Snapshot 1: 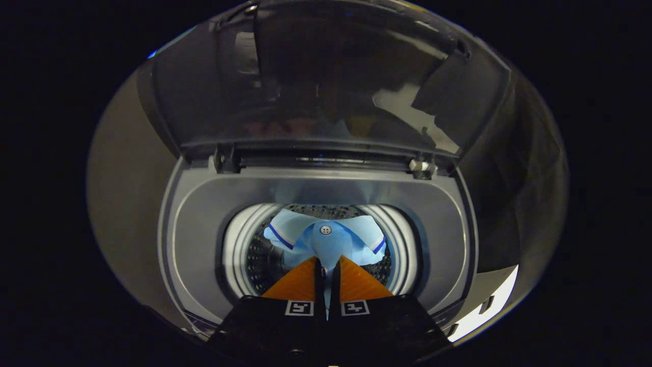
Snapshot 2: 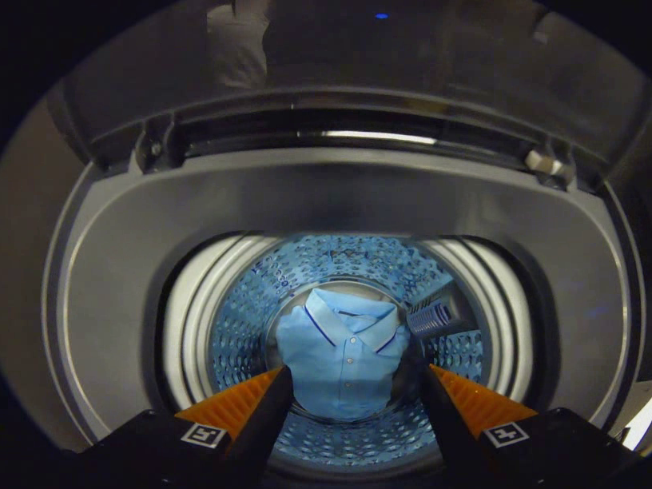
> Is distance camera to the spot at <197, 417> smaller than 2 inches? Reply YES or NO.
NO
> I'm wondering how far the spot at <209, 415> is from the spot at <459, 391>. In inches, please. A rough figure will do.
5
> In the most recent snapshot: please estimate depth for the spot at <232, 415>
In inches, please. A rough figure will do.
3
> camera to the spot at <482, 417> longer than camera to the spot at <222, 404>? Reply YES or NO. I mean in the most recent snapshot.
NO
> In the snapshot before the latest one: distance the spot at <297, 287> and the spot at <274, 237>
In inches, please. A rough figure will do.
3
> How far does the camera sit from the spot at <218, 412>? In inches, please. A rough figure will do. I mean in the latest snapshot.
3
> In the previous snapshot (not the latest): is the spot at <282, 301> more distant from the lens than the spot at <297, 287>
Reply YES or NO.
NO
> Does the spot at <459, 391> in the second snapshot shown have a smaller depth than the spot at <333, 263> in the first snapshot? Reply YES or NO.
YES
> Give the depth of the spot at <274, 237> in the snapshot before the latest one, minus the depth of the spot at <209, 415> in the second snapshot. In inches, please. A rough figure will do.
3
